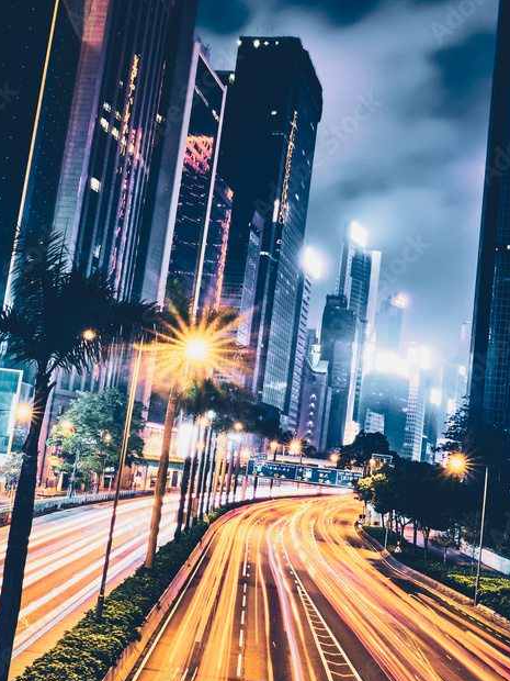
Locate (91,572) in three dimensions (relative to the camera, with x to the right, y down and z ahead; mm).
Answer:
(-10212, 14568, 40090)

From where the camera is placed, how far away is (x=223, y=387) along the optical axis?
66.0 m

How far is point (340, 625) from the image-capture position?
33285 millimetres

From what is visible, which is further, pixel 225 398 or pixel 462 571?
pixel 225 398

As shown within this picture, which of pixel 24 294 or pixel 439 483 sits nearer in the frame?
pixel 24 294

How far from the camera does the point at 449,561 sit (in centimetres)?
6325

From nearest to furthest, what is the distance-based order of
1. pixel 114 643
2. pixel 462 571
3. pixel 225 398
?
1. pixel 114 643
2. pixel 462 571
3. pixel 225 398

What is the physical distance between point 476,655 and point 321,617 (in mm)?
8355

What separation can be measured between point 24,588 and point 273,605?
1383 cm

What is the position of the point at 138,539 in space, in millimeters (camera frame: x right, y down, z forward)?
(-10264, 17692, 56531)

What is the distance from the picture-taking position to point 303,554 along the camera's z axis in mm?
60022

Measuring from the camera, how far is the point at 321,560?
5745 cm

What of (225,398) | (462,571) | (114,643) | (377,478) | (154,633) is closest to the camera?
(114,643)

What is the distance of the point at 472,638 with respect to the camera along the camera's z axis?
33.6 metres

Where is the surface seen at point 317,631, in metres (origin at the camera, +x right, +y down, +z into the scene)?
(3.18, 14.60, 31.65)

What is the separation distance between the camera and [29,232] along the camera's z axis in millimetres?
16632

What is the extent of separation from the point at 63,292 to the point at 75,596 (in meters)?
23.3

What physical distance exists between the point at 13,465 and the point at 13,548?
60.8m

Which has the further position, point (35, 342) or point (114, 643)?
point (114, 643)

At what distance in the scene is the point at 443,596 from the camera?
46.2 meters

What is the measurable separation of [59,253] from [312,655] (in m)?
20.7

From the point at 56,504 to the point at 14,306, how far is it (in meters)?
60.7

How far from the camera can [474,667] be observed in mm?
27968
